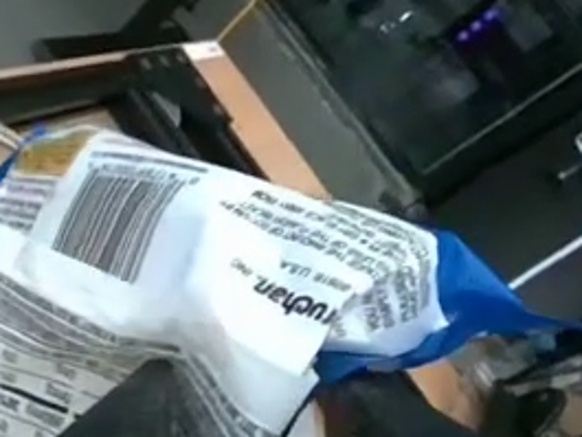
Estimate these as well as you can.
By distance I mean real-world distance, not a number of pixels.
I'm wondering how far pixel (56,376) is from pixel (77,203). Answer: Close to 0.1 feet.
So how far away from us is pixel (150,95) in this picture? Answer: Looks like 1.3 feet.
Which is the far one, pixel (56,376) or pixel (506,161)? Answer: The more distant is pixel (506,161).
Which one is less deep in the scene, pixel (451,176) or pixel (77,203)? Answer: Pixel (77,203) is closer.
